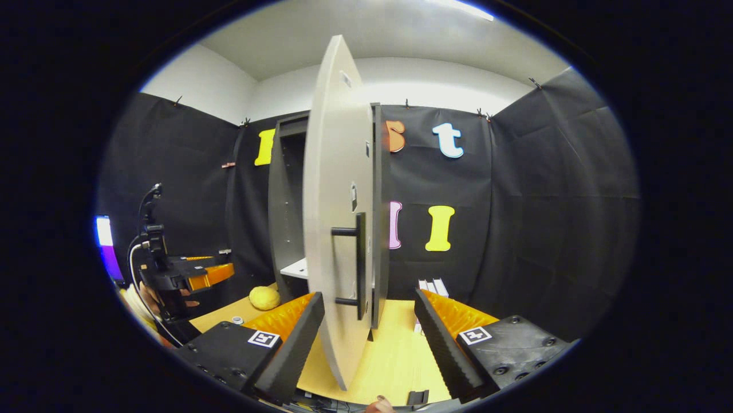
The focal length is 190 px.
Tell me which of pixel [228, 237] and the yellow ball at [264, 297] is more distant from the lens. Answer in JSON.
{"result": "pixel [228, 237]"}
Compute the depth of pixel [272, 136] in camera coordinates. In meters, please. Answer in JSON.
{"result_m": 1.029}
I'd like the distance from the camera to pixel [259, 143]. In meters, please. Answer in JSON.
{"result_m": 1.024}
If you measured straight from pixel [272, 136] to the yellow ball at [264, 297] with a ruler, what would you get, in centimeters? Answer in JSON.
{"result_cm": 109.7}
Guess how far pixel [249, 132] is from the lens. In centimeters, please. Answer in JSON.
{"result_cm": 104.9}
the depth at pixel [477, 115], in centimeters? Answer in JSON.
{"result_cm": 82.7}
